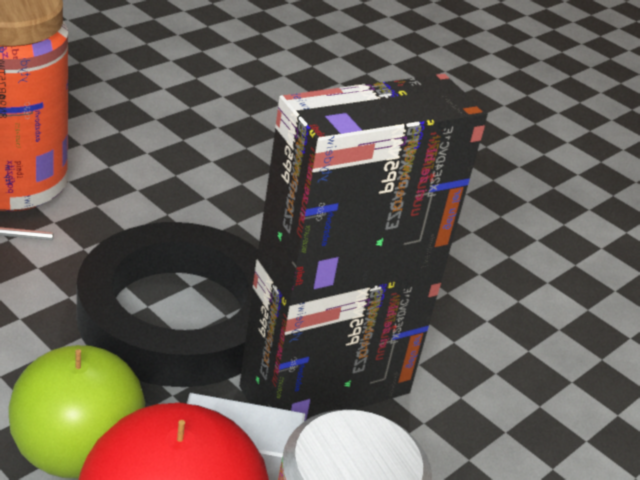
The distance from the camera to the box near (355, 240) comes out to 492 millimeters.
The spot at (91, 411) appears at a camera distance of 480 millimeters.
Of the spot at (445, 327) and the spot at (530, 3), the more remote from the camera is the spot at (530, 3).
